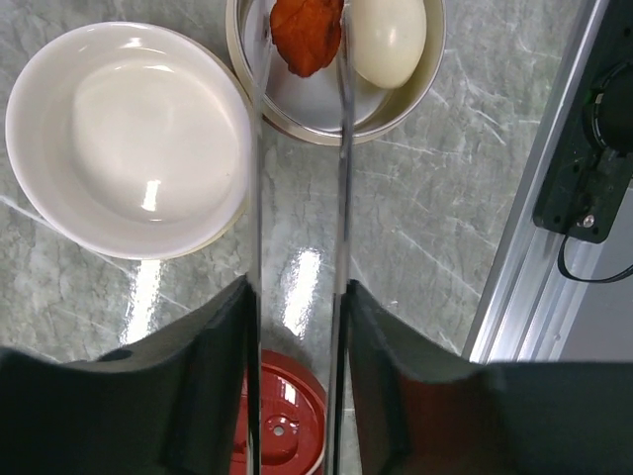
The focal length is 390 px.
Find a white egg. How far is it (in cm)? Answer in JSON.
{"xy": [388, 39], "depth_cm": 20.5}
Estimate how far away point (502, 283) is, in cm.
31.1
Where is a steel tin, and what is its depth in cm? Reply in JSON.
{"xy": [302, 104], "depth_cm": 23.8}
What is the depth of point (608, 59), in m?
0.28
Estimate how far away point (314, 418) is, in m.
0.26
